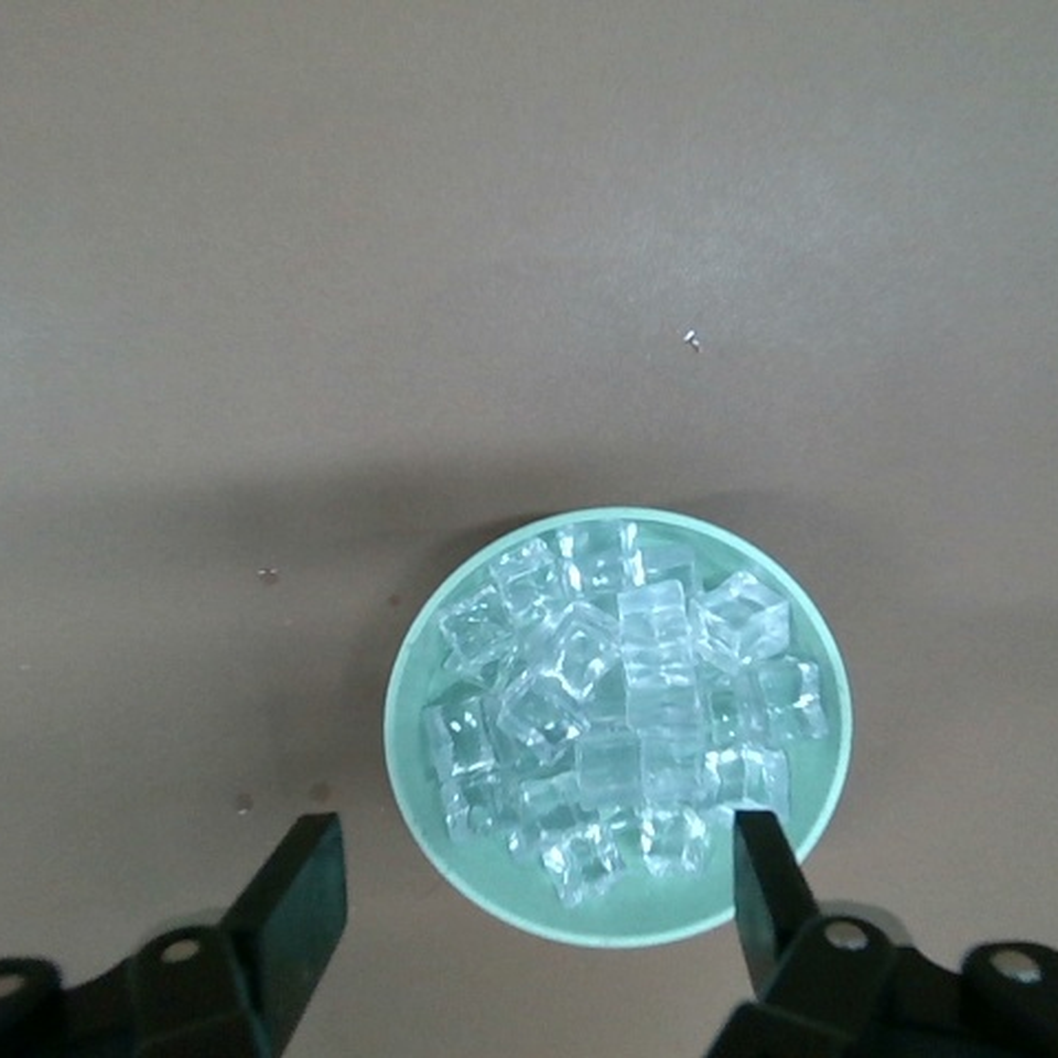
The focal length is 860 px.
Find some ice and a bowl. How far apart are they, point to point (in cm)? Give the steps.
Ice: pixel (743, 618), depth: about 24.9 cm
Bowl: pixel (644, 909), depth: about 26.3 cm
Difference across the image: about 9.6 cm
Depth difference = 26.3 - 24.9 = 1.4 cm
Total distance = sqrt(difference across the image^2 + depth difference^2) = sqrt(9.6^2 + 1.4^2) = 9.7 cm
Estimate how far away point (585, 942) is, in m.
0.26
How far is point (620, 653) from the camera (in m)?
0.26
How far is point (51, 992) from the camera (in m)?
0.10
